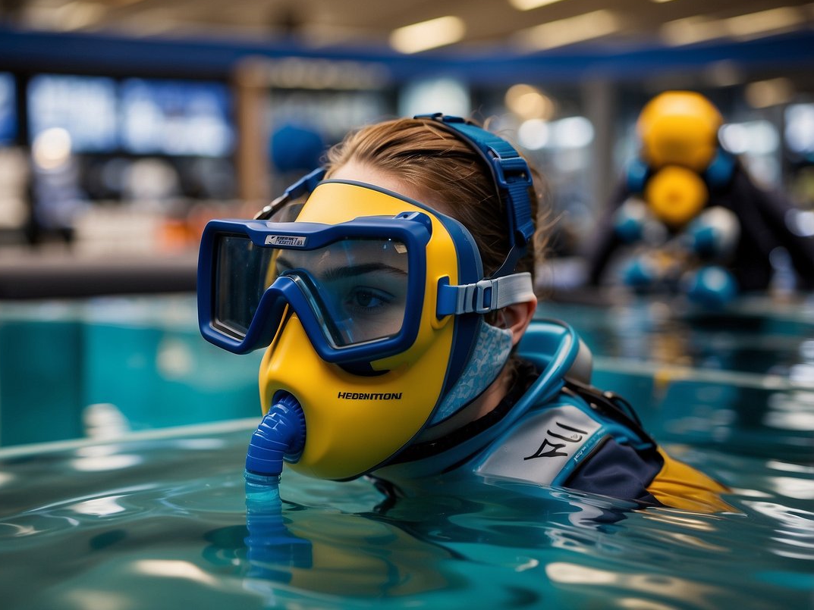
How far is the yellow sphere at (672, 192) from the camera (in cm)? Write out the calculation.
Edges: (696, 173), (655, 215)
True span ≈ 23.2 cm
Span in the image = √((696 - 655)² + (215 - 173)²) = 59 px
Focal length ≈ 910 px
Depth = focal length · true span / span in the image = 910 · 23.2 / 59 = 357.8 cm
